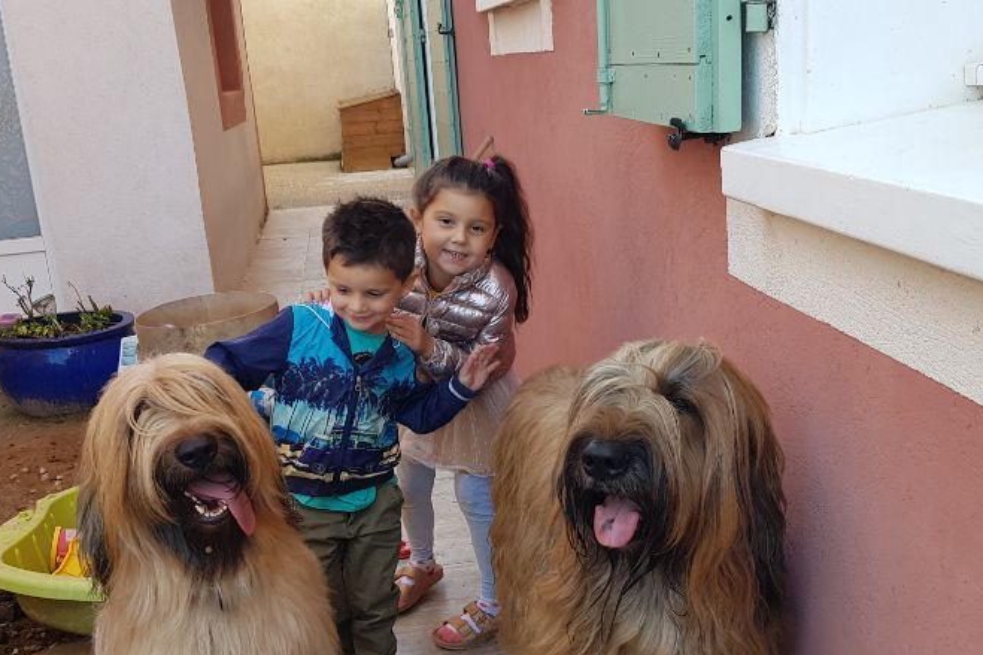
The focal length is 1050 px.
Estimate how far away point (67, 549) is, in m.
4.04
